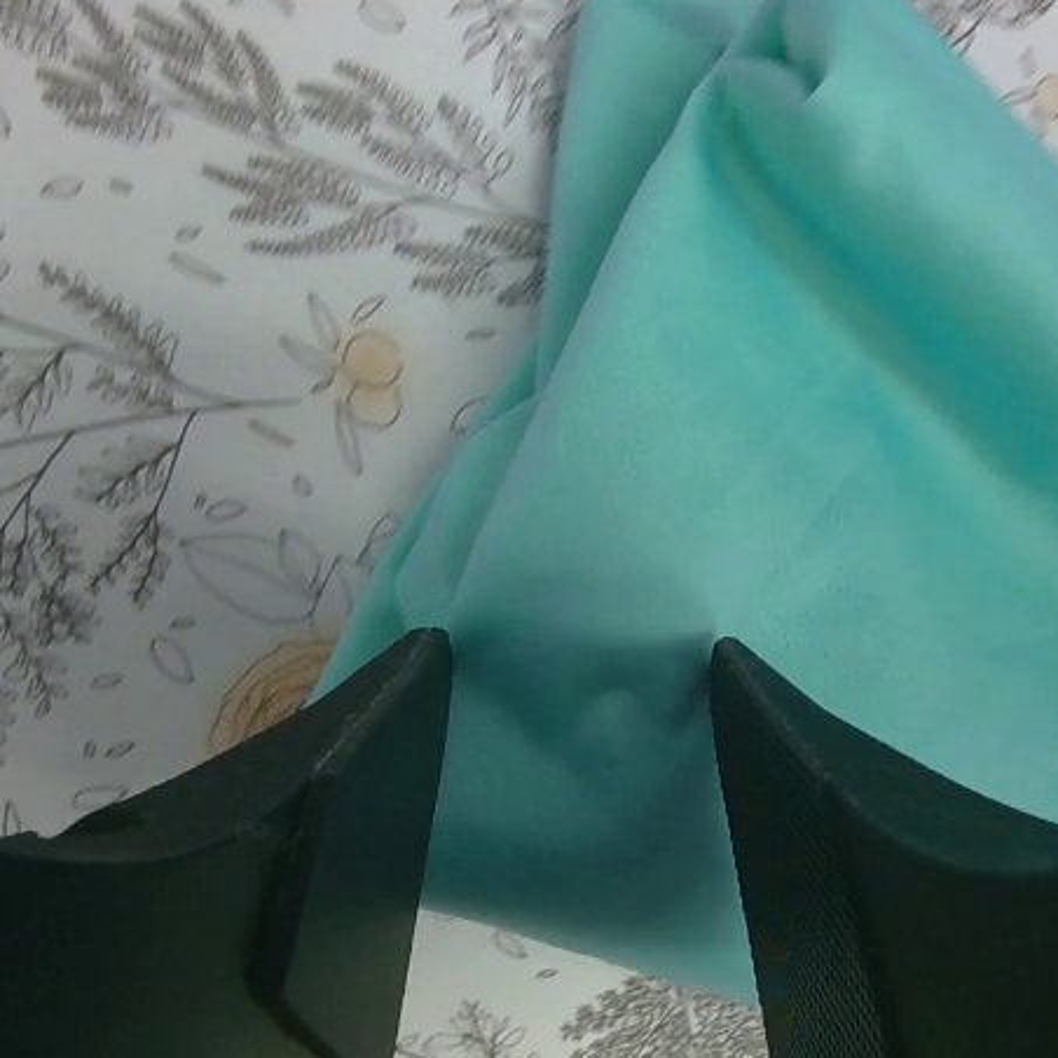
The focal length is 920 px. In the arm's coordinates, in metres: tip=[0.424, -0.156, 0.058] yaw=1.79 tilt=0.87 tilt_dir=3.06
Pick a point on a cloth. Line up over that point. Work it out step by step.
Cloth: pixel (862, 406)
Spot straight below the gripper: (568, 653)
Gap right in the image ≈ 0.055 m
Gap up in the image ≈ 0.041 m
Image right, in the arm's axes = (cos(yaw), sin(yaw)) = (cos(1.79), sin(1.79)) = (-0.217, 0.976)
Image up, in the arm's axes = (-sin(yaw), cos(yaw)) = (-0.976, -0.217)
Move = gap right · image right + gap up · image up = 0.055 · (-0.217, 0.976) + 0.041 · (-0.976, -0.217) = (-0.052, 0.045) m
Target = tip + move = (0.424, -0.156) + (-0.052, 0.045) = (0.372, -0.111) m
Distance to move = √((-0.052)² + 0.045²) = 0.069 m
Lined up before the move (within 0.02 m)? 0.069 ≥ 0.02, so no
